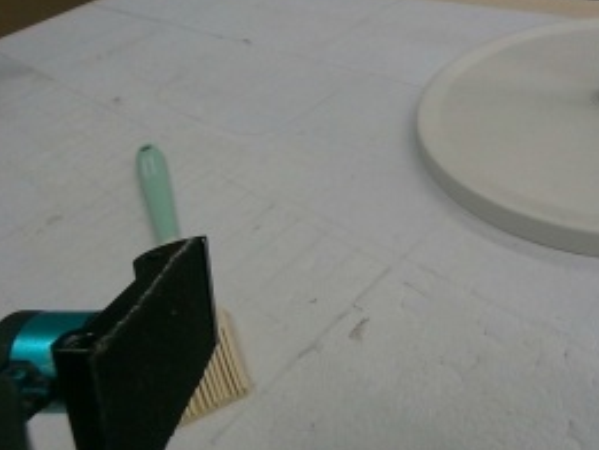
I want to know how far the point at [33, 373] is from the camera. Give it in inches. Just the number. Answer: 2.8
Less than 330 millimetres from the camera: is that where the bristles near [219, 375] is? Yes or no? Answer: yes
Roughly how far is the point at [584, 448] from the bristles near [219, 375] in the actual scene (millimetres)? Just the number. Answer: 126
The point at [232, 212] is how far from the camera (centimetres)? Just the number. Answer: 26.5
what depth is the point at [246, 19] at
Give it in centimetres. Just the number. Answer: 49.1
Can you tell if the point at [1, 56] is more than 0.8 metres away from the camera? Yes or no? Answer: no
